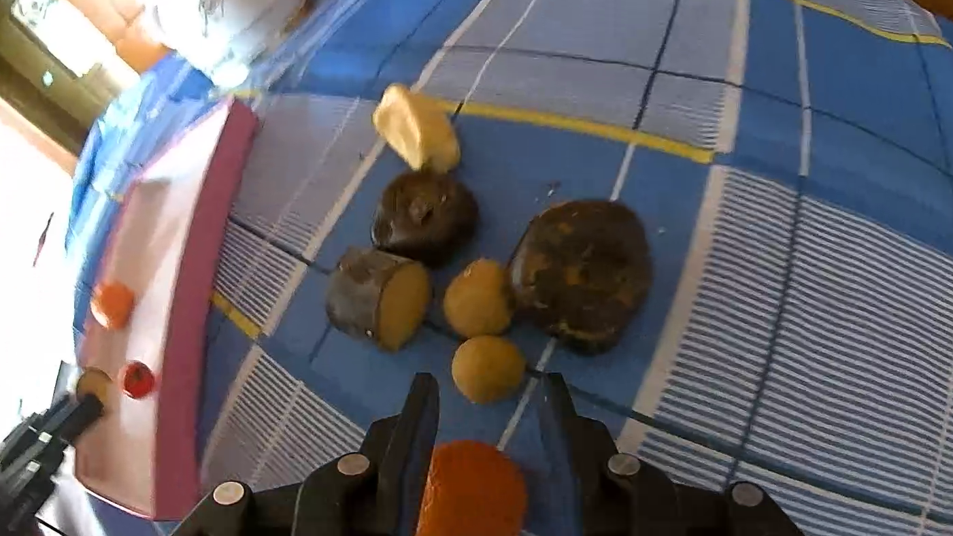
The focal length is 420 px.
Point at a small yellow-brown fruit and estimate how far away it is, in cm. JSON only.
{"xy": [490, 367], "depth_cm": 13.3}
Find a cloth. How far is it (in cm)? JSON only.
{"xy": [826, 161], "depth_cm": 13.1}
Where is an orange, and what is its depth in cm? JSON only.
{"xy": [475, 490], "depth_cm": 10.6}
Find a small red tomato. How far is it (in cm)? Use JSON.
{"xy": [139, 382], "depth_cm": 19.1}
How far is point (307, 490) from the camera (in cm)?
6.5
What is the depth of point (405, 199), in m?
0.17
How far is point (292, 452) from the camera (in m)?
0.16
